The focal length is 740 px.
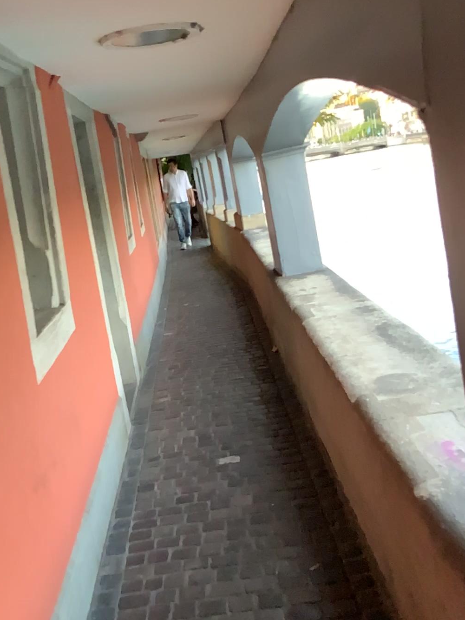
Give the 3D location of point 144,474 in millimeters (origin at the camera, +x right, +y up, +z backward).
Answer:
(-438, -812, -3662)

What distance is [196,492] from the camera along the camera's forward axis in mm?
3375

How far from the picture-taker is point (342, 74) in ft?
6.45

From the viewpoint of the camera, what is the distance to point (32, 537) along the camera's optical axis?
2113mm

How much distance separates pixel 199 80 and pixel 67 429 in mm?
2060

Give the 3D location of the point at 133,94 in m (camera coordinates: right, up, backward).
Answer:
(-0.58, 1.25, -4.24)

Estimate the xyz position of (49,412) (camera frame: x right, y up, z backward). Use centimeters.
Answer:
(-65, -36, -263)

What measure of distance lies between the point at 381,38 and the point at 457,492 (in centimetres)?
102

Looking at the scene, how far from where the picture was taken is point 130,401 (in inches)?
189

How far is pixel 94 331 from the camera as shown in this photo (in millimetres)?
3699

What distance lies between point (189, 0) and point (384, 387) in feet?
4.57

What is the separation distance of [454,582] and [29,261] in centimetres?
194

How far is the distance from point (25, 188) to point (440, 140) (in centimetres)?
195

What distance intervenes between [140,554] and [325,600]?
796 millimetres

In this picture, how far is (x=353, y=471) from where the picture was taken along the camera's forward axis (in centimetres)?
261

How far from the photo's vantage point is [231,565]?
2708 mm

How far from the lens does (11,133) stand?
8.78ft

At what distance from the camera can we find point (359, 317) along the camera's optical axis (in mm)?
3466
